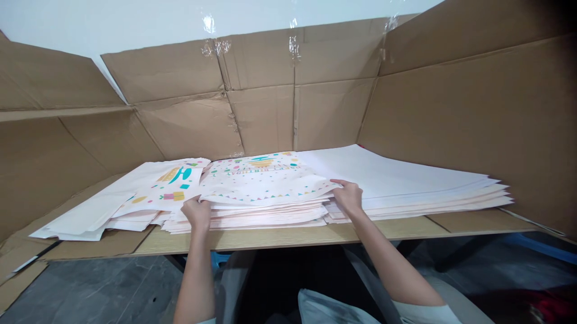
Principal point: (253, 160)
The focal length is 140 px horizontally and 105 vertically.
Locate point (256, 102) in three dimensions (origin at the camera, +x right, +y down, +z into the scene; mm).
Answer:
(13, -351, 643)

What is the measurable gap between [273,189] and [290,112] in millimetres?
503

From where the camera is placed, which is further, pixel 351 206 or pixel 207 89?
pixel 207 89

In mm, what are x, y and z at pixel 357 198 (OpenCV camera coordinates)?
(229, 112, 314)

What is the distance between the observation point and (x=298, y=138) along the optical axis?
760 millimetres

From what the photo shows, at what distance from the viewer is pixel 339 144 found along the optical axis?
2.506 ft

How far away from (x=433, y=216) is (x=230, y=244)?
1.587 feet

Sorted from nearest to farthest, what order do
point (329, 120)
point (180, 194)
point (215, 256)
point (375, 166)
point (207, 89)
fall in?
point (180, 194) → point (375, 166) → point (207, 89) → point (329, 120) → point (215, 256)

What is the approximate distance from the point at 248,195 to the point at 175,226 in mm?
215

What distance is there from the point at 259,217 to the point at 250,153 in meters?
0.515

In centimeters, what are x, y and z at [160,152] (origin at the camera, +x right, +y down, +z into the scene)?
(-51.8, -5.8, 77.6)

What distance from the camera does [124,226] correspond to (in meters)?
0.374

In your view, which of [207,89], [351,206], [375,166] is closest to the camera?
[351,206]

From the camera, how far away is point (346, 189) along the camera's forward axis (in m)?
0.332

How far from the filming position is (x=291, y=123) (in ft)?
2.323

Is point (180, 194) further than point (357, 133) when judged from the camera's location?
No

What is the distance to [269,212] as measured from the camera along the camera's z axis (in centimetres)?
35.6

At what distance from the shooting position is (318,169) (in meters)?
0.539

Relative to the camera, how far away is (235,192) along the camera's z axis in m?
0.424

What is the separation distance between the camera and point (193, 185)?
0.506 meters

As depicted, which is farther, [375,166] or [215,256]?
[215,256]

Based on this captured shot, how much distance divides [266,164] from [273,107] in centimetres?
35.5

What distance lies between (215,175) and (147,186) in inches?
9.38
